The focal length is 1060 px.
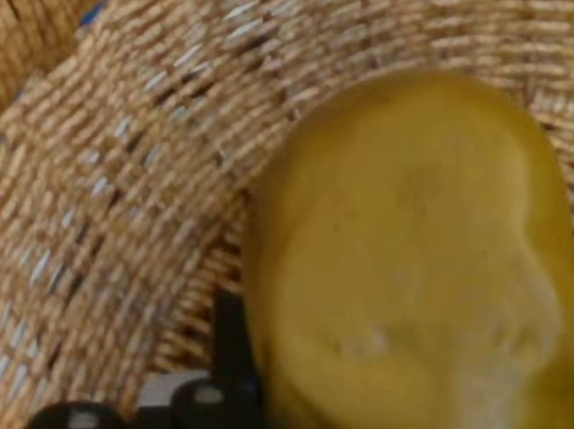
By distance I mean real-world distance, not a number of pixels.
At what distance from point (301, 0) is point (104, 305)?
3.01 inches

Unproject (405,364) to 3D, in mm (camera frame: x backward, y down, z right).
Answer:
(-141, 20, 15)

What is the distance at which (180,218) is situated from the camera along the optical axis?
22.7 cm

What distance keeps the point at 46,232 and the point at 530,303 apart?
102mm

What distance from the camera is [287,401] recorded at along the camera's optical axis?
0.144m

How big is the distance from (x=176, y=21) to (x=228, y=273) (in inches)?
2.21

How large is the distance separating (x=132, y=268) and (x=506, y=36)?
0.097 metres

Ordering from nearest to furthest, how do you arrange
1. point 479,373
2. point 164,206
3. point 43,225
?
1. point 479,373
2. point 43,225
3. point 164,206

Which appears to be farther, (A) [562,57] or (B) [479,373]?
(A) [562,57]

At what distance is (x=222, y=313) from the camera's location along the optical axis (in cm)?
16.8

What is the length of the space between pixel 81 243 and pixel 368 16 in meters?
0.080

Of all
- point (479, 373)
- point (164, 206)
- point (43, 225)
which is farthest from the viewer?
point (164, 206)

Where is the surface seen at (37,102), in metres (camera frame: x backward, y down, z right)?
(-0.192, -0.021, -0.046)

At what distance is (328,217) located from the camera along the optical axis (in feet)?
0.500

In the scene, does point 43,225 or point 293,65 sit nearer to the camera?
point 43,225

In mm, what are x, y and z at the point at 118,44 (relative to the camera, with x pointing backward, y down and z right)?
(-203, -33, -32)

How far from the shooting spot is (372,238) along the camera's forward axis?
149 mm

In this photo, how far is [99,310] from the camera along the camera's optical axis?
0.714 feet

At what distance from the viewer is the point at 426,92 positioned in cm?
15.9

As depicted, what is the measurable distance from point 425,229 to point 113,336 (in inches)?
3.66

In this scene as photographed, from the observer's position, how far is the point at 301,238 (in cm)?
15.2

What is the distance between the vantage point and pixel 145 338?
22.3 cm
